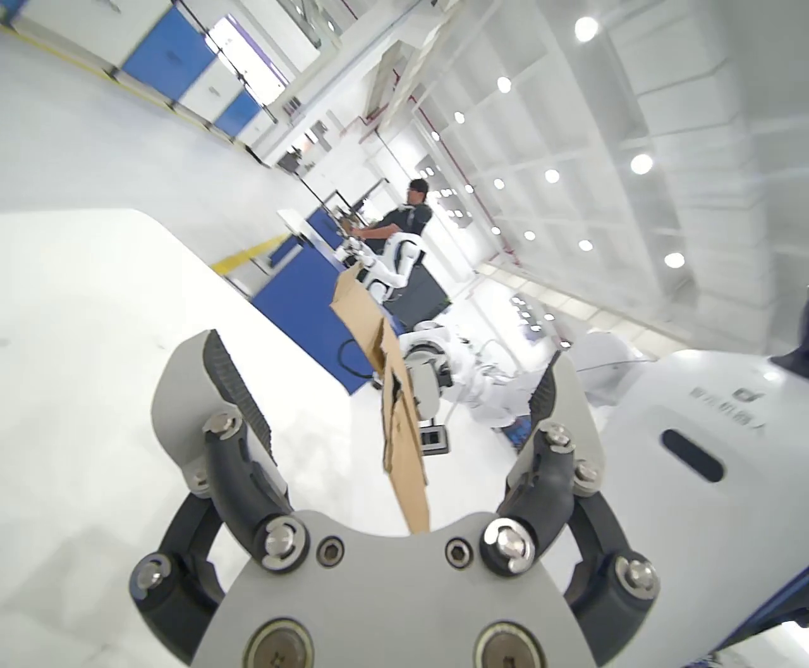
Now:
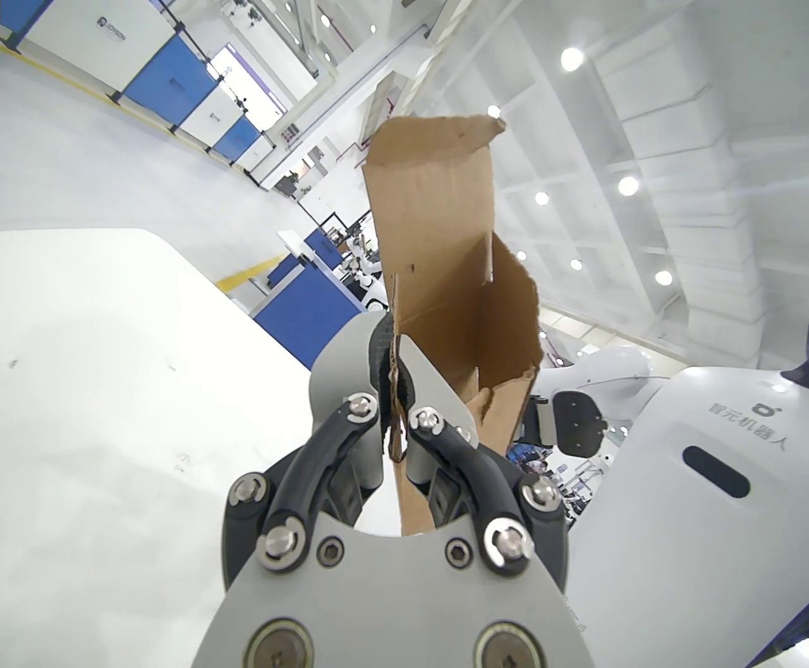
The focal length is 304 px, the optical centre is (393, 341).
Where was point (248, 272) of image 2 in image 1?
[249, 252]
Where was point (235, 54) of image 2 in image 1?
[235, 25]
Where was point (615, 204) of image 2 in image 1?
[628, 182]
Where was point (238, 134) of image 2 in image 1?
[239, 109]
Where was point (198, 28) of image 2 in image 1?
[195, 0]
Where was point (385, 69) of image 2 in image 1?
[390, 38]
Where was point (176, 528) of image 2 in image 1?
[158, 497]
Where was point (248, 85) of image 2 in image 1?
[248, 57]
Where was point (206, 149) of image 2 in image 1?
[206, 125]
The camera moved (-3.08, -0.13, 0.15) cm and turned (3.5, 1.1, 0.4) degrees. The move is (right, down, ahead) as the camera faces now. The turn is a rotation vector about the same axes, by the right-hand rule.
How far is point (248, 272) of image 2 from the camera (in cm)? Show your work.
Match in image 1: (249, 252)
Lens distortion: small
Corrected for the turn = (249, 252) rotated by (-3.5, -1.1, -0.4) degrees = (244, 272)
Shift in x = 244 - 248 = -4 px, too small to triangulate
Depth ≈ 286.5 cm
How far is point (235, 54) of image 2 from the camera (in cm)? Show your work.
Match in image 1: (235, 25)
Lens distortion: too large to triangulate
Depth ≈ 469.4 cm
